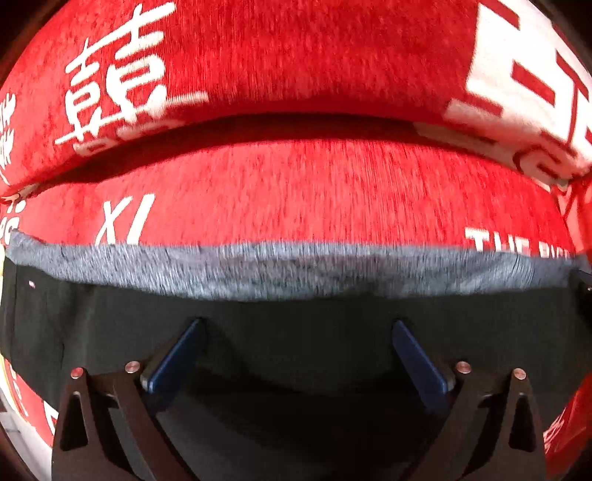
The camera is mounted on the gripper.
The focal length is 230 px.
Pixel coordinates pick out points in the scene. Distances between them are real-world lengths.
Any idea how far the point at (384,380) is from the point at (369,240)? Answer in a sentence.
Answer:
distance from the point at (384,380) to the point at (369,240) is roughly 8.3 cm
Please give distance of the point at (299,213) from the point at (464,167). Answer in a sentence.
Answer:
The point at (299,213) and the point at (464,167) sit about 16.4 cm from each other.
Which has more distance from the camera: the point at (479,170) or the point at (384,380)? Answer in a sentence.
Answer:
Between the point at (384,380) and the point at (479,170), the more distant from the lens is the point at (479,170).
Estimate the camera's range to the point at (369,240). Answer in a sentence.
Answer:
The distance from the camera to the point at (369,240) is 13.7 cm.
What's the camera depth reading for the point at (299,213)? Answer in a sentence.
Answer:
The camera is separated from the point at (299,213) by 14.6 cm.
